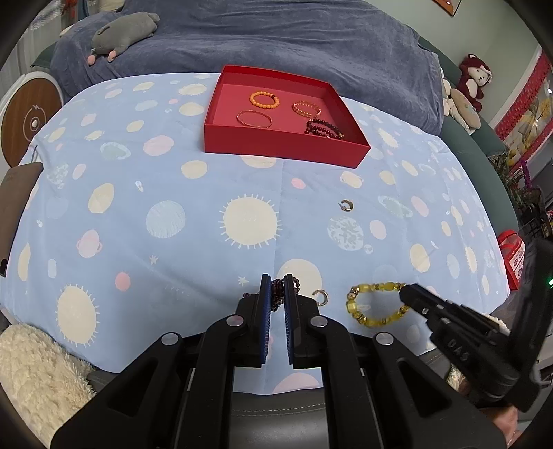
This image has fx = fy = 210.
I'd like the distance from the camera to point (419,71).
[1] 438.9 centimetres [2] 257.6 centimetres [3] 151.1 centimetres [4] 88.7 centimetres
4
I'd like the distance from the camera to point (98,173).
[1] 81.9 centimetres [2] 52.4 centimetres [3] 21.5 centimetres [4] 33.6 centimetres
3
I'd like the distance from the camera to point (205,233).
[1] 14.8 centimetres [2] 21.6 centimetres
2
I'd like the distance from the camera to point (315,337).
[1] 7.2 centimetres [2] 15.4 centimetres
1
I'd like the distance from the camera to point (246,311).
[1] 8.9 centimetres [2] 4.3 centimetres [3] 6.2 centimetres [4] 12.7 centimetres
1
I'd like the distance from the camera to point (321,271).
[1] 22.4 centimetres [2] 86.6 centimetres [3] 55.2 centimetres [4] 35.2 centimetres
1
